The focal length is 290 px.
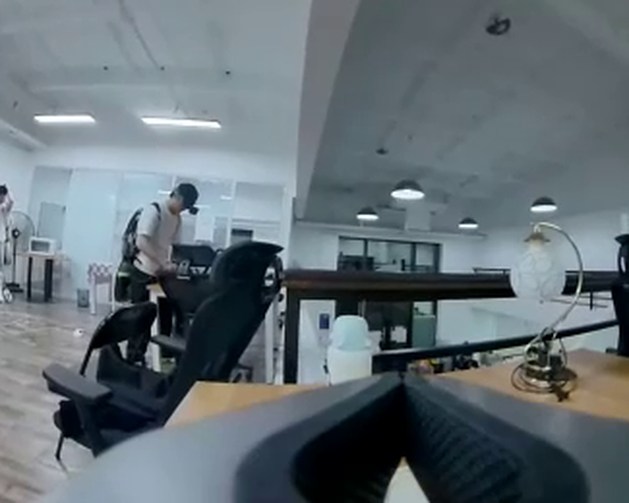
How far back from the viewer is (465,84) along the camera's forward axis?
2945mm

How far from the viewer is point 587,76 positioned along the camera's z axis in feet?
6.664

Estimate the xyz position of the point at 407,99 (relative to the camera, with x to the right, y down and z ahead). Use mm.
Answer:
(1182, -2103, 3551)

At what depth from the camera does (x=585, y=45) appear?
5.530ft

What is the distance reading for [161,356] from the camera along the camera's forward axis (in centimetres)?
263.8

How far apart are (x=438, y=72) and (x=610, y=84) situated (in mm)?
2196

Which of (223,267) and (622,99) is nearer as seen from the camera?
(223,267)

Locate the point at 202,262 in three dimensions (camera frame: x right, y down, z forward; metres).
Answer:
(-0.775, 0.076, 2.071)

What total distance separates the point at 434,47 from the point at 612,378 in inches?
130.48

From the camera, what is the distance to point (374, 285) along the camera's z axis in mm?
762

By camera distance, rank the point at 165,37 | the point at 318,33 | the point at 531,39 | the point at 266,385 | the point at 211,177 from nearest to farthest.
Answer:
the point at 266,385, the point at 318,33, the point at 531,39, the point at 165,37, the point at 211,177

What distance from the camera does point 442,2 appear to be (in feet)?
6.360

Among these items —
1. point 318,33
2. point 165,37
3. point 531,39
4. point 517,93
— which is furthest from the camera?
point 165,37

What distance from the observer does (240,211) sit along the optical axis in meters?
5.493

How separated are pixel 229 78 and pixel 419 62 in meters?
2.949

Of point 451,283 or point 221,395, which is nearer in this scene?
point 221,395

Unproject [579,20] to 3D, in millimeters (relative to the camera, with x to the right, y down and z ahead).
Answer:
(2268, -2185, 1467)

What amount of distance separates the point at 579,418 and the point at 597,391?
0.733 metres

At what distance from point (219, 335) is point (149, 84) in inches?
205.40

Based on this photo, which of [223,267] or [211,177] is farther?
[211,177]

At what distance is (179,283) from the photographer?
2.150m

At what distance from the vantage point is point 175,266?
2.163m

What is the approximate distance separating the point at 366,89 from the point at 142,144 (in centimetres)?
425.9
